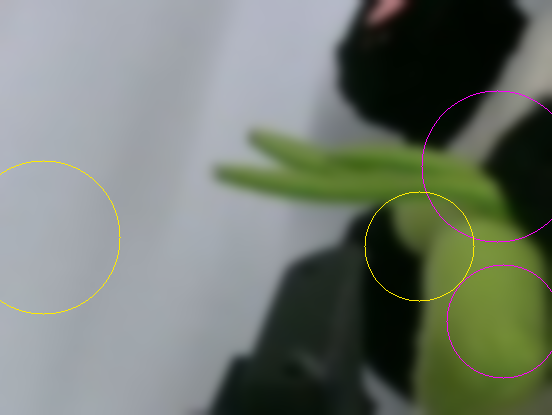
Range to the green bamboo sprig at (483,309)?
4.7 in
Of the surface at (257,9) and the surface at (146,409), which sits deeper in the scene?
The surface at (257,9)
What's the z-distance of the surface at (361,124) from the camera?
9.9 in
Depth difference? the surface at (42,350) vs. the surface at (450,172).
3.8 in
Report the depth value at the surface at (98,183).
10.1 in
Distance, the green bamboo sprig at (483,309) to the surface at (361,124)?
5.4 in
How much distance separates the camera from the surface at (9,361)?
9.3 in
